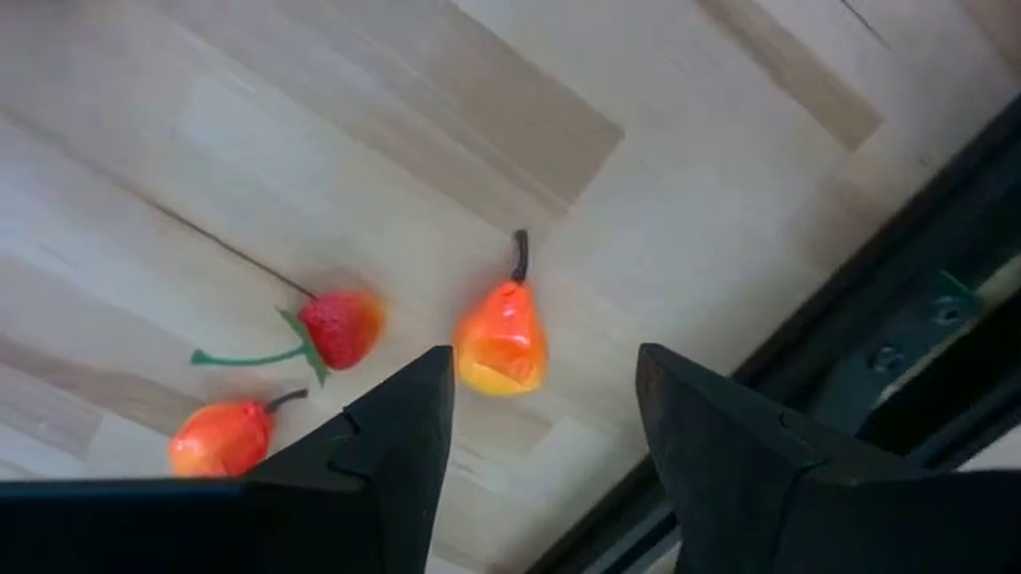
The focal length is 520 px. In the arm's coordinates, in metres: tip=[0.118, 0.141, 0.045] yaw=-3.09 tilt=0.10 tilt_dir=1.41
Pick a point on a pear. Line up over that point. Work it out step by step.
Pear: pixel (501, 338)
Spot straight below the gripper: (545, 263)
Gap right in the image ≈ -0.013 m
Gap up in the image ≈ -0.012 m
Image right, in the arm's axes = (cos(yaw), sin(yaw)) = (cos(-3.09), sin(-3.09)) = (-0.999, -0.052)
Image up, in the arm's axes = (-sin(yaw), cos(yaw)) = (0.052, -0.999)
Move = gap right · image right + gap up · image up = -0.013 · (-0.999, -0.052) + (-0.012) · (0.052, -0.999) = (0.012, 0.013) m
Goal = tip + move = (0.118, 0.141) + (0.012, 0.013) = (0.130, 0.154) m
Length of the move = √(0.012² + 0.013²) = 0.018 m
Lined up already (within 0.02 m)? 0.018 < 0.02, so yes
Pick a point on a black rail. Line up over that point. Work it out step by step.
Black rail: pixel (894, 349)
Spot straight below the gripper: (545, 263)
Gap right in the image ≈ 0.099 m
Gap up in the image ≈ -0.016 m
Image right, in the arm's axes = (cos(yaw), sin(yaw)) = (cos(-3.09), sin(-3.09)) = (-0.999, -0.052)
Image up, in the arm's axes = (-sin(yaw), cos(yaw)) = (0.052, -0.999)
Move = gap right · image right + gap up · image up = 0.099 · (-0.999, -0.052) + (-0.016) · (0.052, -0.999) = (-0.100, 0.011) m
Goal = tip + move = (0.118, 0.141) + (-0.100, 0.011) = (0.018, 0.152) m
Length of the move = √((-0.100)² + 0.011²) = 0.101 m
Lined up already (within 0.02 m)? 0.101 ≥ 0.02, so no
